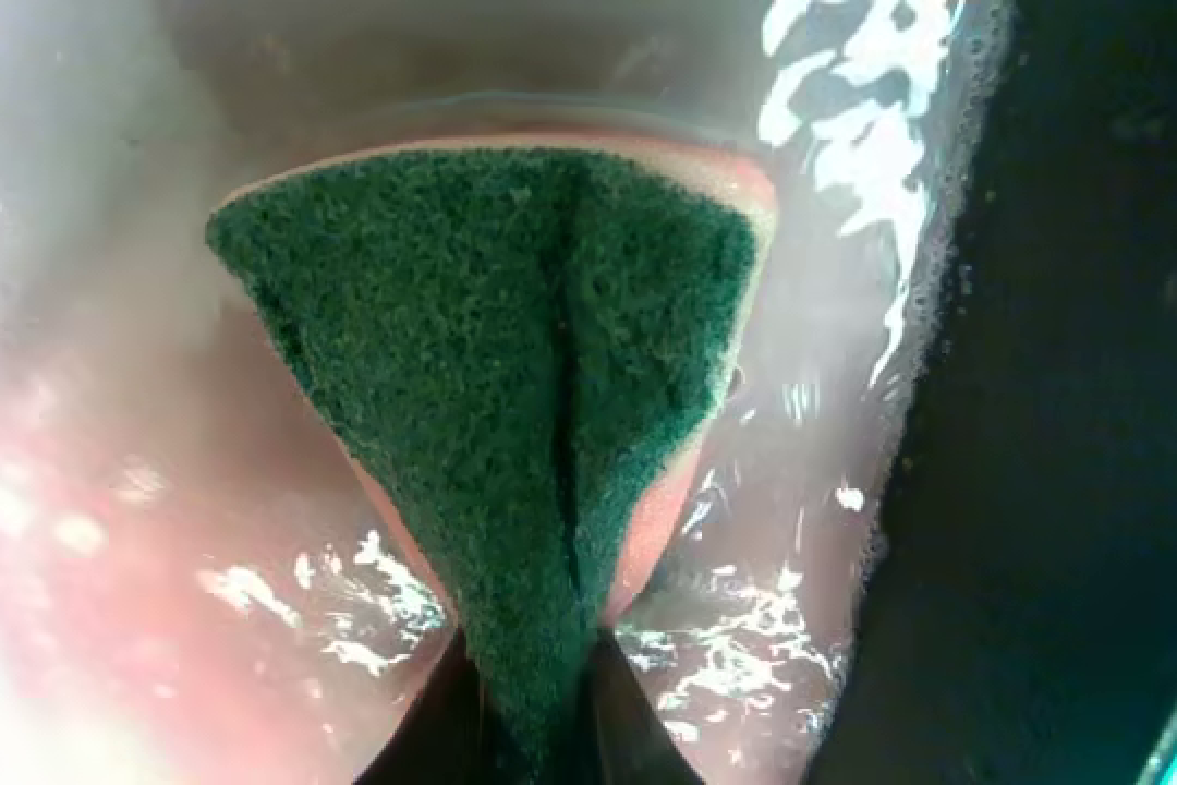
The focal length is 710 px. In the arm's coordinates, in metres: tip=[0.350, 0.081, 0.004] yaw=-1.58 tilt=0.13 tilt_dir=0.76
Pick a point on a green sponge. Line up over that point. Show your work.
Green sponge: at (508, 373)
Where the gripper would land: (520, 644)
Error right in the picture ≈ 0.001 m
Error up in the picture ≈ 0.042 m
Picture right, in the arm's axes = (cos(yaw), sin(yaw)) = (cos(-1.58), sin(-1.58)) = (-0.009, -1.000)
Picture up, in the arm's axes = (-sin(yaw), cos(yaw)) = (1.000, -0.009)
Move = error right × picture right + error up × picture up = 0.001 × (-0.009, -1.000) + 0.042 × (1.000, -0.009) = (0.042, -0.001) m
New position = tip + move = (0.350, 0.081) + (0.042, -0.001) = (0.392, 0.080) m
Length of the move = √(0.042² + (-0.001)²) = 0.042 m
Lined up before the move (within 0.02 m)? 0.042 ≥ 0.02, so no
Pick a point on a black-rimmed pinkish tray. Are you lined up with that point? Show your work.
Black-rimmed pinkish tray: at (49, 437)
Where the gripper would land: (520, 644)
Error right in the picture ≈ -0.063 m
Error up in the picture ≈ 0.025 m
Picture right, in the arm's axes = (cos(yaw), sin(yaw)) = (cos(-1.58), sin(-1.58)) = (-0.009, -1.000)
Picture up, in the arm's axes = (-sin(yaw), cos(yaw)) = (1.000, -0.009)
Move = error right × picture right + error up × picture up = -0.063 × (-0.009, -1.000) + 0.025 × (1.000, -0.009) = (0.026, 0.063) m
New position = tip + move = (0.350, 0.081) + (0.026, 0.063) = (0.376, 0.144) m
Length of the move = √(0.026² + 0.063²) = 0.068 m
Lined up (within 0.02 m)? 0.068 ≥ 0.02, so no
